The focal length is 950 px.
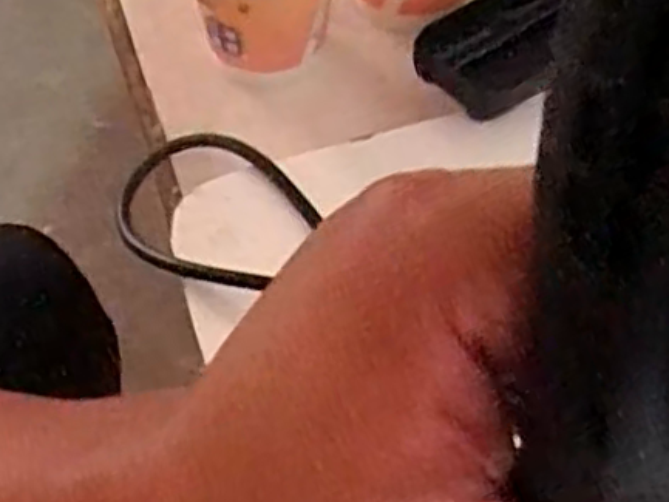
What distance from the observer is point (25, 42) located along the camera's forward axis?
4.583 ft

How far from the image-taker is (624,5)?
112mm

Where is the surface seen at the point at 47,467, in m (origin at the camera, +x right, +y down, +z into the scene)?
(-0.058, 0.044, 0.191)

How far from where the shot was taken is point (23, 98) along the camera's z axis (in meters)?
1.306

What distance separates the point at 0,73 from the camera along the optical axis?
1.334 m

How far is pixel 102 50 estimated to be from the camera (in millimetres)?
1367

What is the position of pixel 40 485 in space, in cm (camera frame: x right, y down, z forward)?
(-5.9, 4.7, 18.8)

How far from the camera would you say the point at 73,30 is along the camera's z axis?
1407mm

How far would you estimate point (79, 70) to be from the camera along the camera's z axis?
1303mm

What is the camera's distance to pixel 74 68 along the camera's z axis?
1.322 metres

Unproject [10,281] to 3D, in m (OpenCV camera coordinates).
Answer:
(-0.160, 0.015, 0.457)

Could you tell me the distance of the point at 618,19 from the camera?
11.3 centimetres
